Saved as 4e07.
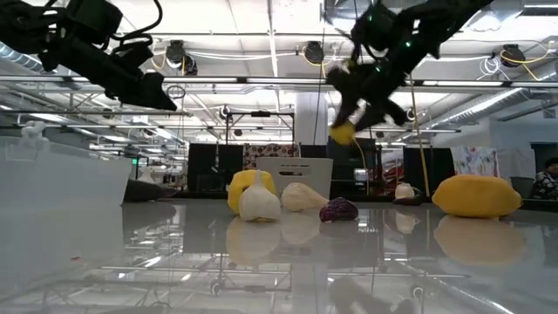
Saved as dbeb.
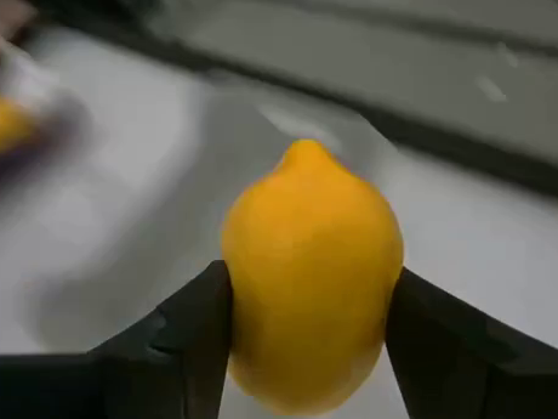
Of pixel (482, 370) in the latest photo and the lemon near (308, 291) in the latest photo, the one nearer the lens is pixel (482, 370) in the latest photo.
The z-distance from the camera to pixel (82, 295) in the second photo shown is 314 mm.
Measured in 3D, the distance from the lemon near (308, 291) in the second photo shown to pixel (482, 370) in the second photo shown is 35 mm.
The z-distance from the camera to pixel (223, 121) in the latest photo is 371 mm.
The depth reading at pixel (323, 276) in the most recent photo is 85 mm.
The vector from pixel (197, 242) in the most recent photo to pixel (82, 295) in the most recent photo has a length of 104 mm.
